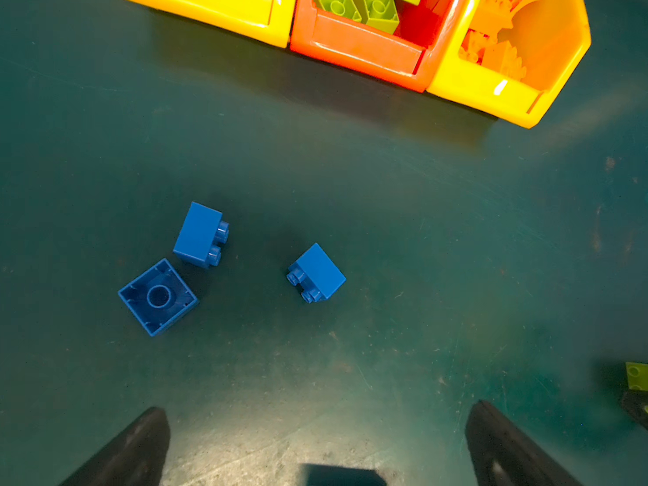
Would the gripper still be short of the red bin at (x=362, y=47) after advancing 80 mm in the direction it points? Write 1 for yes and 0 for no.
1

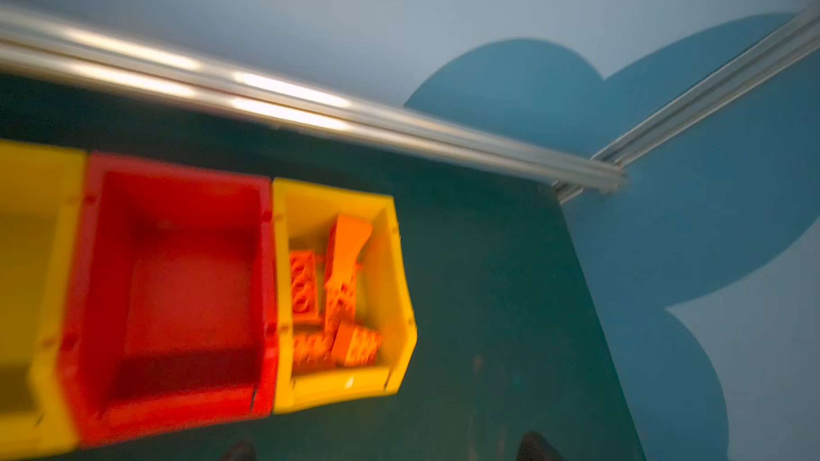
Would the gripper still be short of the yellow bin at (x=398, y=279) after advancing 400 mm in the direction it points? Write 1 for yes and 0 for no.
0

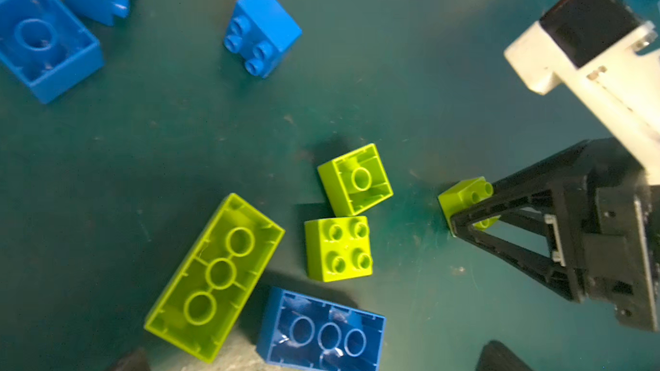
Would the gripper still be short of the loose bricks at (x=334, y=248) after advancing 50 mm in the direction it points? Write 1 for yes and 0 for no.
1

